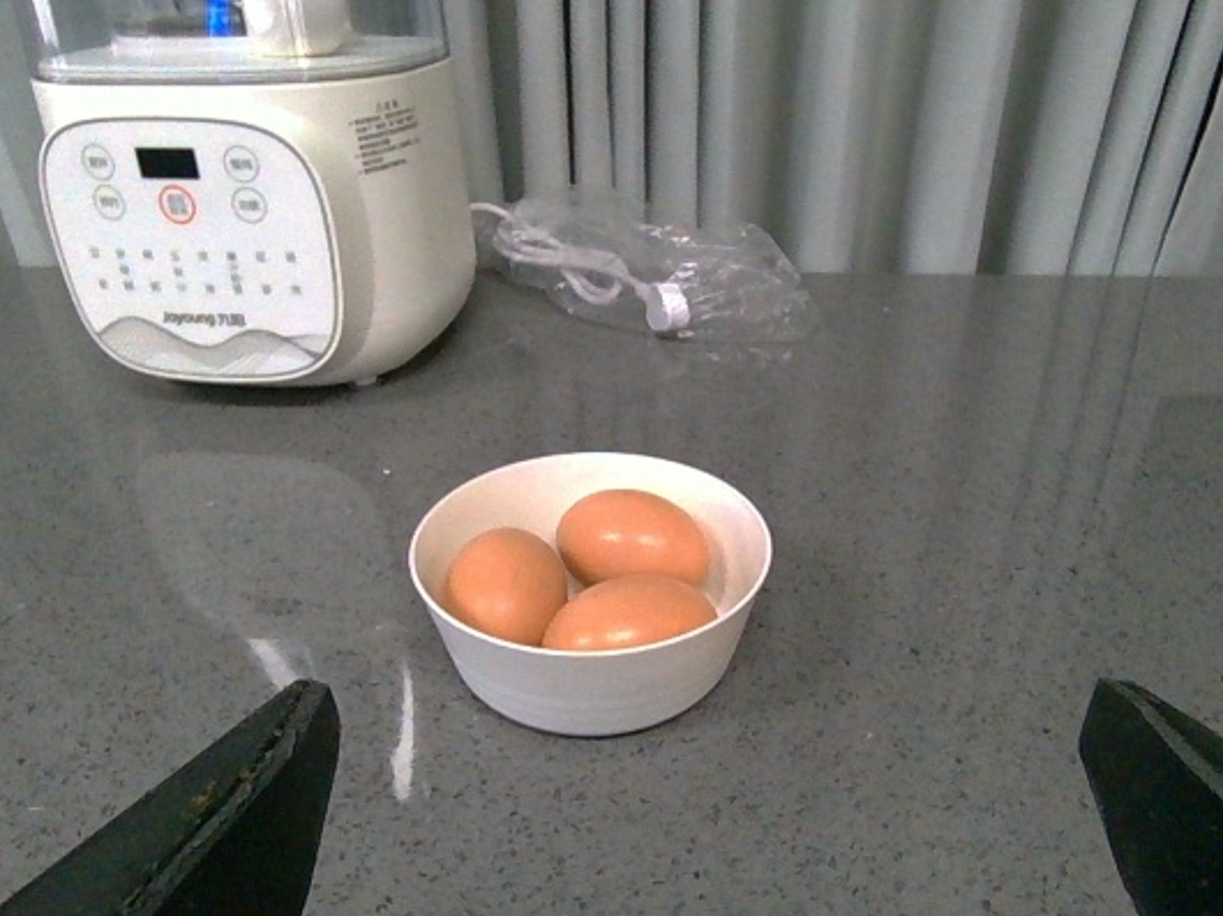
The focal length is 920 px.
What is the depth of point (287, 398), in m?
0.523
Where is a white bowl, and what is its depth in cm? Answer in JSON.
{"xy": [552, 691], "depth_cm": 27.1}
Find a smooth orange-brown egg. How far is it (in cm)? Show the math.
Pixel: (612, 534)
Edges: (557, 535), (704, 538)
Size in pixels = √((704 − 557)² + (538 − 535)²) = 147 px
True size ≈ 5.4 cm
Depth = focal length × true size ÷ size in pixels = 920 × 5.4 ÷ 147 = 33.8 cm
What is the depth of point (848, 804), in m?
0.267
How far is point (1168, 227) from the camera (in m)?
0.705
